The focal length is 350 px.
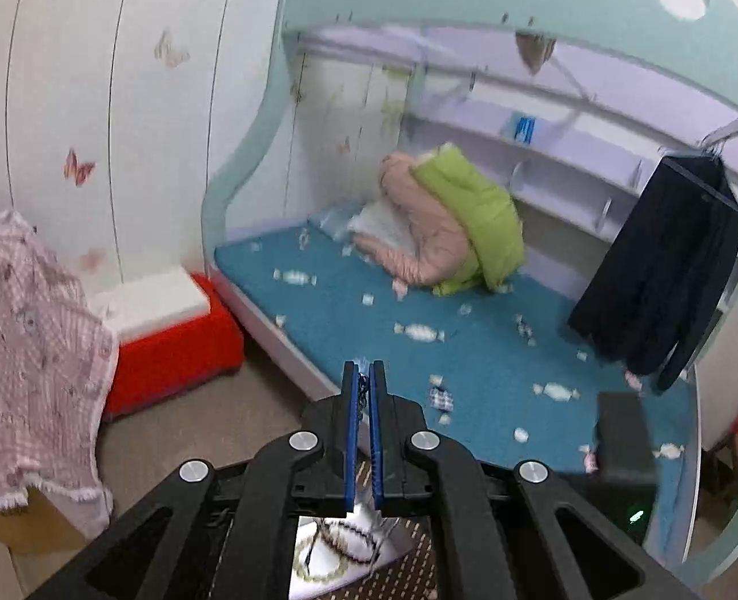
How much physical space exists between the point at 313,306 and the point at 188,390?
654mm

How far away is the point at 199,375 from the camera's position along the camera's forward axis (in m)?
1.222

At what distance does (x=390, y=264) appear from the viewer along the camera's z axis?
4.674 feet

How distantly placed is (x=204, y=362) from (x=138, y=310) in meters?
0.324

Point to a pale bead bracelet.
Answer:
(325, 576)

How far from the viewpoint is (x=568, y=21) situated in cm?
45.0

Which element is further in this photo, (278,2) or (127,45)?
(278,2)

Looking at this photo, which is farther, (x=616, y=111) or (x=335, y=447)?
(x=616, y=111)

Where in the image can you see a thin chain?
(362, 393)

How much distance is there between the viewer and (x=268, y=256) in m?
1.396

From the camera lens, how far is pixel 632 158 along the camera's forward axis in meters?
1.101

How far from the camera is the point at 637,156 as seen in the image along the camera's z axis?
1.081 m

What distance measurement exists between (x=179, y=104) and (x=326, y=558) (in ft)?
4.387

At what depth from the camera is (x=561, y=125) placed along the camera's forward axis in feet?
4.220

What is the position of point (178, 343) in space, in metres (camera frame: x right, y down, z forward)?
(-0.660, 0.156, 1.088)

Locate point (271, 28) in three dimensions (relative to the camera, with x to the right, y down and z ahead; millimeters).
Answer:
(-378, -1052, 1023)

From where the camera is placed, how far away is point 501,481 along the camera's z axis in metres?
0.069

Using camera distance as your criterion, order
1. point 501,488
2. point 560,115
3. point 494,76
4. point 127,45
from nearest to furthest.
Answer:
1. point 501,488
2. point 127,45
3. point 560,115
4. point 494,76

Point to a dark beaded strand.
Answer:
[348,536]

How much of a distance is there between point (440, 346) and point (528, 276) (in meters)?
0.819
